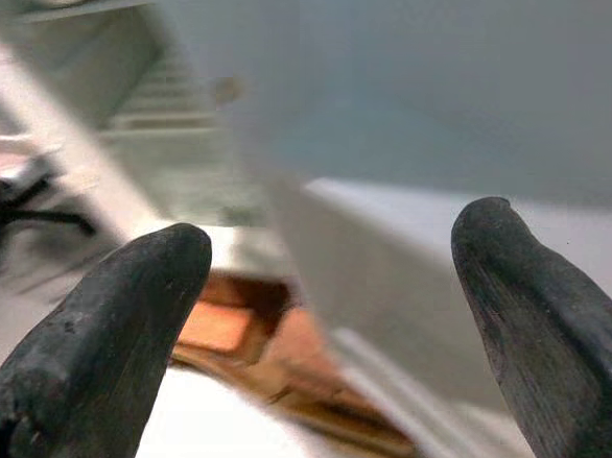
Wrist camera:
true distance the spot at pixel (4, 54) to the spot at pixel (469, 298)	25.7 inches
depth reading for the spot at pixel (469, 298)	3.8 inches
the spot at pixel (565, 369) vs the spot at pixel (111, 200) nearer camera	the spot at pixel (565, 369)
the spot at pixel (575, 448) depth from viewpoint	2.5 inches
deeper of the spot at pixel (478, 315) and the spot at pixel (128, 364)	the spot at pixel (478, 315)
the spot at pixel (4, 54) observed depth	20.8 inches
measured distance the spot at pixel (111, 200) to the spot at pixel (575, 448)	29.5 inches
